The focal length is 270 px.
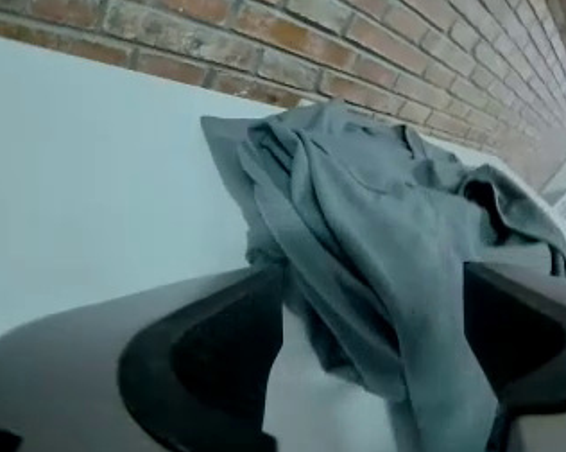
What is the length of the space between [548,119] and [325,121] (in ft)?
4.697

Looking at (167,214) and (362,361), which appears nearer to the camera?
(362,361)

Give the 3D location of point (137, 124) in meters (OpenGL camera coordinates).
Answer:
(-0.151, 0.090, -0.260)

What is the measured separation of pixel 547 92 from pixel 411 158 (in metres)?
1.020

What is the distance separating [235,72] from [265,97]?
0.245 feet

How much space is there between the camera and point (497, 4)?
34.7 centimetres

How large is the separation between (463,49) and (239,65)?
1.736ft

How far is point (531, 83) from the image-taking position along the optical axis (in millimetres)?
607

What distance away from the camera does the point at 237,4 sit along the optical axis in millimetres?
320

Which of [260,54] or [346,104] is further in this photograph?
[346,104]

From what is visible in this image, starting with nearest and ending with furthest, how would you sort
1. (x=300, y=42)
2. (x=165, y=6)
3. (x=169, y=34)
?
(x=165, y=6) < (x=169, y=34) < (x=300, y=42)

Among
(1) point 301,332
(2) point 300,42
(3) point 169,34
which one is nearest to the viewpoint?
(1) point 301,332

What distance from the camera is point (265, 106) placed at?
391 millimetres

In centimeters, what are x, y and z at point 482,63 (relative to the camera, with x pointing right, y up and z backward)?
(52.3, 41.8, -49.3)

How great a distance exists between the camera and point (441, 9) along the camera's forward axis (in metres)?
0.359

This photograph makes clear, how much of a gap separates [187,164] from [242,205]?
0.218 ft

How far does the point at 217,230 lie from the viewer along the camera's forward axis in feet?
0.716

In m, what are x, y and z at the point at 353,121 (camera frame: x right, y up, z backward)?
(0.117, 0.179, -0.431)

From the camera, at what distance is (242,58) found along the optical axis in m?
0.392

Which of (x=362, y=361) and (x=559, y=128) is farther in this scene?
(x=559, y=128)

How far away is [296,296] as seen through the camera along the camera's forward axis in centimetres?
19.6

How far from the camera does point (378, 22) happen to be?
14.67 inches

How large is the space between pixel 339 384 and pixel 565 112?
1.799 metres
